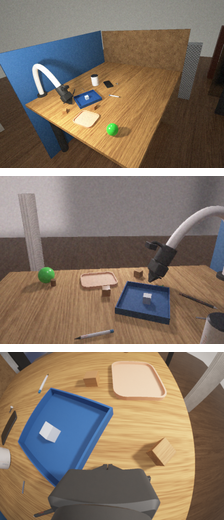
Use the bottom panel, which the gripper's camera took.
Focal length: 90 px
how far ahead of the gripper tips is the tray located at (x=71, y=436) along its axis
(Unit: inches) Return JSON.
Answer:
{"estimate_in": 1.6}
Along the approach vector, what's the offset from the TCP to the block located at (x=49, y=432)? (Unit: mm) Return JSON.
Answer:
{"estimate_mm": 17}
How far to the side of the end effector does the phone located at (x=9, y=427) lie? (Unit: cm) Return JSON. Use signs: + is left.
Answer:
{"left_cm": 39.2}
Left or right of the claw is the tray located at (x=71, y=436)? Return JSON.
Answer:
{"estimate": "left"}
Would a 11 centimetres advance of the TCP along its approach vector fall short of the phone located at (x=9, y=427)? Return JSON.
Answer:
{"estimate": false}
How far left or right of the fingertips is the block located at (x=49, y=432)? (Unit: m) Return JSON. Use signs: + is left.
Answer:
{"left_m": 0.112}
